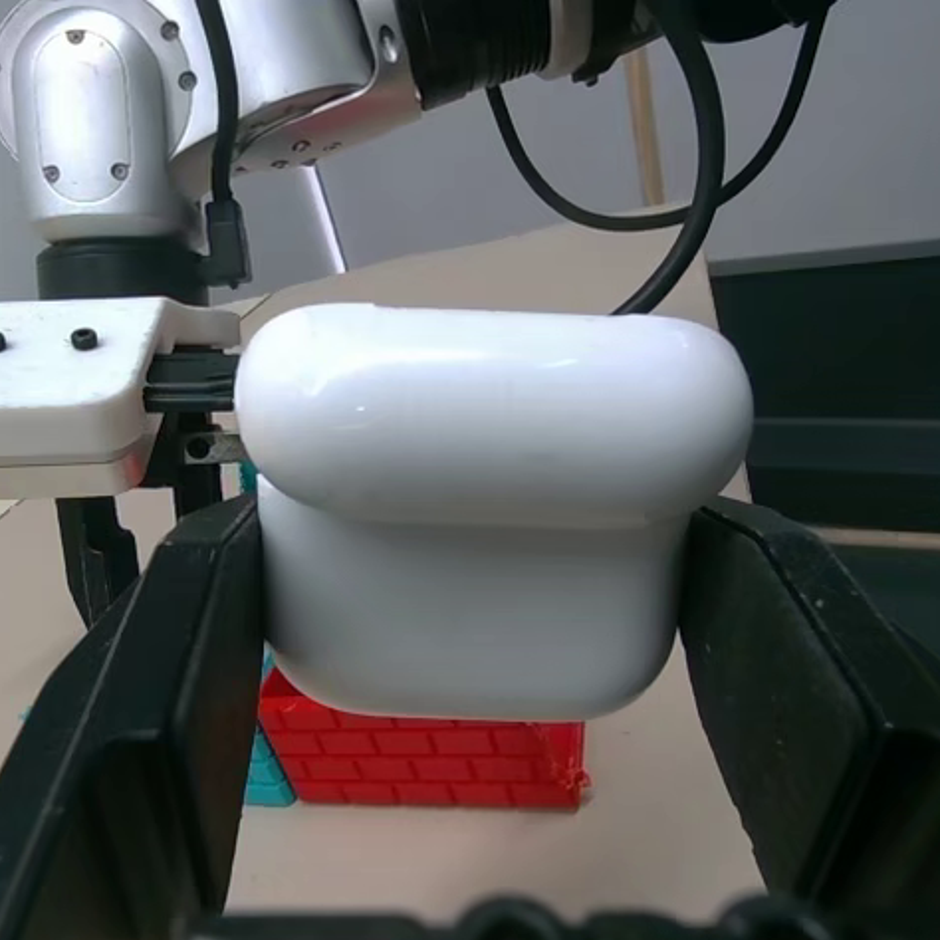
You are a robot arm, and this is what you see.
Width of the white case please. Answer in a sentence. The white case is roughly 0.047 m across.
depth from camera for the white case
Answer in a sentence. The camera's distance to the white case comes out to 0.072 m.
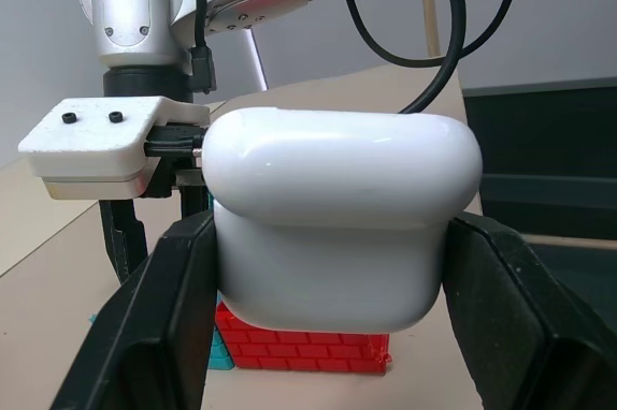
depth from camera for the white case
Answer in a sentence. The camera's distance to the white case comes out to 0.078 m.
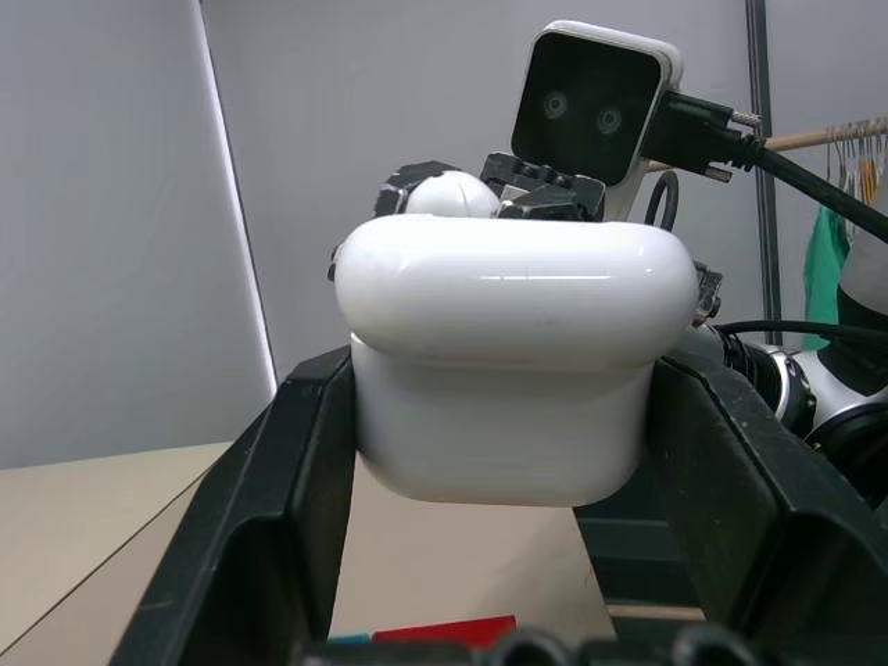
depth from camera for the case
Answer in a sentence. The camera's distance to the case comes out to 0.079 m.
